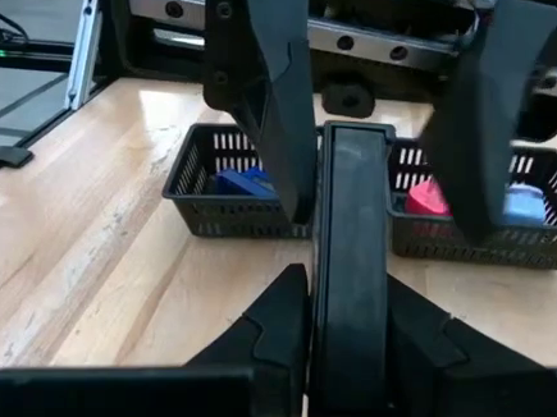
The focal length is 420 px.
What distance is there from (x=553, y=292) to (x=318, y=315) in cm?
29.0

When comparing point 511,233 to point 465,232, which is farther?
point 511,233

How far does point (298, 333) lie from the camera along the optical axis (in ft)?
0.22

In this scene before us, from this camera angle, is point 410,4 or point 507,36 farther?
point 410,4

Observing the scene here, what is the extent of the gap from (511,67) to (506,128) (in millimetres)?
22

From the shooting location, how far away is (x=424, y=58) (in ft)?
0.46

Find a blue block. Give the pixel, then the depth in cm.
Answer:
(242, 182), 34.5 cm

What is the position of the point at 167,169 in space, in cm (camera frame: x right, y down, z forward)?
(-11.1, -3.9, 41.5)

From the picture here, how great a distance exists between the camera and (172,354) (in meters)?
0.25

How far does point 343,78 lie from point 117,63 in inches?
20.64

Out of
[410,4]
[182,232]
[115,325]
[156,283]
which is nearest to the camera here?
[410,4]

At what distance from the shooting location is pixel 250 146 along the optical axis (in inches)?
15.05

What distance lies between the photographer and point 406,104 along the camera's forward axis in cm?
52.4

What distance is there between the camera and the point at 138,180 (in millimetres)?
399

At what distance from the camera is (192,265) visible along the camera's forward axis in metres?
0.31

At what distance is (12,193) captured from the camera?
15.15 inches

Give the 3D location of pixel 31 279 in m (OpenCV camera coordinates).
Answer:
(-0.179, 0.052, 0.302)

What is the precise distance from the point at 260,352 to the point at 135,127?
46.8 cm
